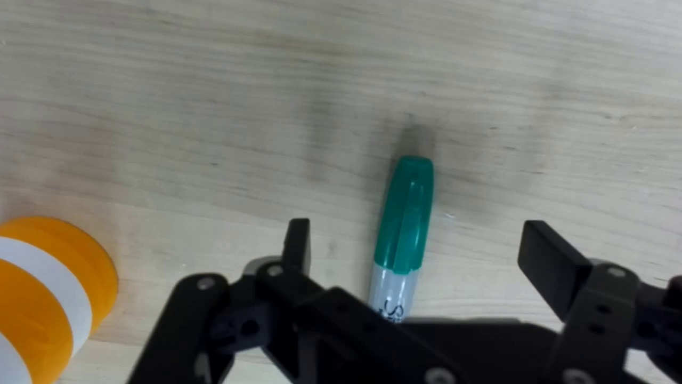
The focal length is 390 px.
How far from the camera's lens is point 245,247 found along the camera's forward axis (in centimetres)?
19.0

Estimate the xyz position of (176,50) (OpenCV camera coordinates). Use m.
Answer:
(-0.067, -0.058, 0.158)

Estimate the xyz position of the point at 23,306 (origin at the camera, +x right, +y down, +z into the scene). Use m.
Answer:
(-0.117, 0.041, 0.144)

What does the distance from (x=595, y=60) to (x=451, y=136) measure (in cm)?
6.3

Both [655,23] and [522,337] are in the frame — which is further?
[655,23]

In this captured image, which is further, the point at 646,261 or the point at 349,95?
the point at 646,261

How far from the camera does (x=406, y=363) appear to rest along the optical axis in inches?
2.84

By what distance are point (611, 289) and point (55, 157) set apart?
8.52 inches

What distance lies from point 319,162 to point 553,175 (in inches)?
4.13

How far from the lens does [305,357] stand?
98 mm

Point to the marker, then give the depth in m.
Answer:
[405,223], 0.165 m

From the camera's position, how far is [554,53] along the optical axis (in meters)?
0.16

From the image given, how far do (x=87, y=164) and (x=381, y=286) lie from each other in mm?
143

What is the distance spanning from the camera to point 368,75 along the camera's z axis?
0.527ft

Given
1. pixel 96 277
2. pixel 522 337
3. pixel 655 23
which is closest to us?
pixel 522 337

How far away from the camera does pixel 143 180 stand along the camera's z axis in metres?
0.18

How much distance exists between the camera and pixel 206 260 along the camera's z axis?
19.3cm

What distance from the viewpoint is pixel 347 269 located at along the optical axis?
194 mm
